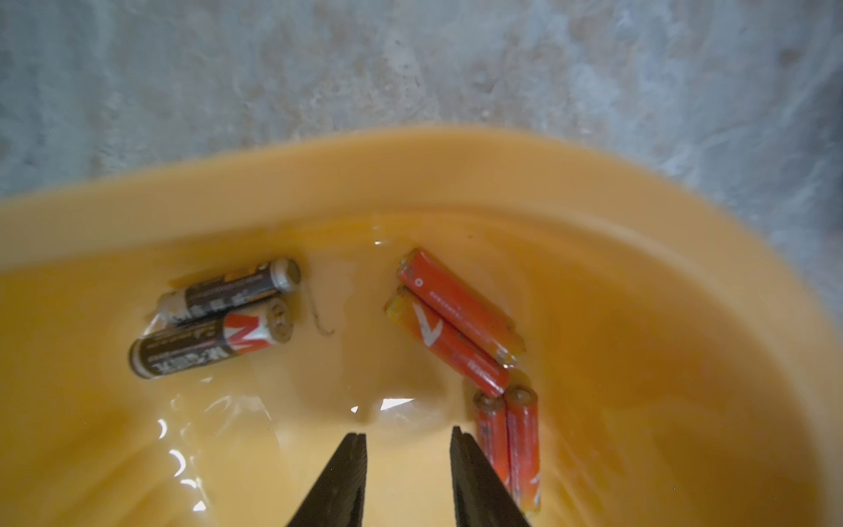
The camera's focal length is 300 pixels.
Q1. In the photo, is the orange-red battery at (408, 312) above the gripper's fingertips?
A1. yes

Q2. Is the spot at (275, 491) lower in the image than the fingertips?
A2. yes

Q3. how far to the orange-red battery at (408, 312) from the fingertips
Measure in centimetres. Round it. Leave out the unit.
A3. 4

